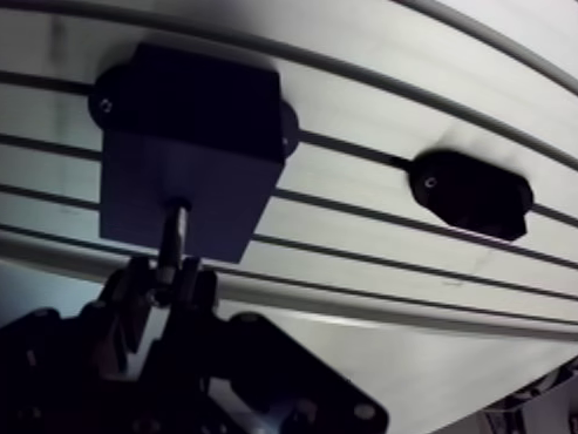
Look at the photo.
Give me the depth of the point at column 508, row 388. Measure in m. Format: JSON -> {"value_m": 0.621}
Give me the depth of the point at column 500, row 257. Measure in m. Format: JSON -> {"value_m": 0.364}
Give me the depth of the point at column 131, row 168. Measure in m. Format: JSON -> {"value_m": 0.178}
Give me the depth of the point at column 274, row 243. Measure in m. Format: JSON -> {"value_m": 0.338}
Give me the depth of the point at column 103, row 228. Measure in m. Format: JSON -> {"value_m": 0.207}
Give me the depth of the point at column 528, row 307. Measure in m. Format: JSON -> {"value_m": 0.440}
